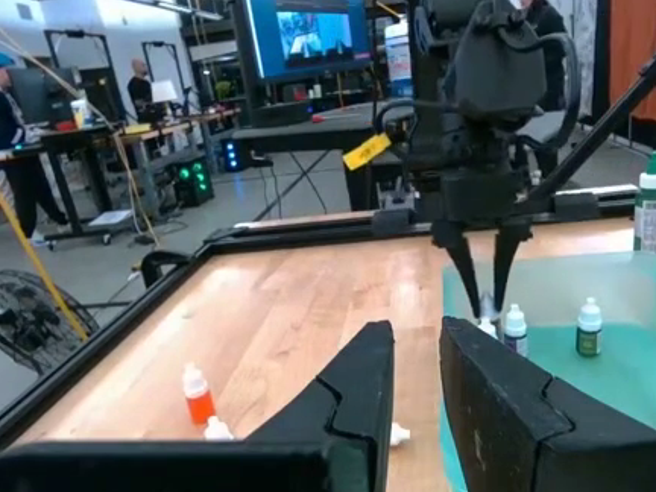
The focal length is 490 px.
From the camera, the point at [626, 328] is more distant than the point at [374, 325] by 1.0 feet.
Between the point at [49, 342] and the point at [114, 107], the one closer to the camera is the point at [49, 342].
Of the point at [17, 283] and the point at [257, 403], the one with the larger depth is the point at [17, 283].
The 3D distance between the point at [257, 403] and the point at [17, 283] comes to 6.2 feet.
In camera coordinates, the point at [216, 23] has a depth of 15.8 feet.
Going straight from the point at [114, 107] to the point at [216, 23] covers 5.1 feet.
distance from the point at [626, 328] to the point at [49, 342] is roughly 6.8 feet
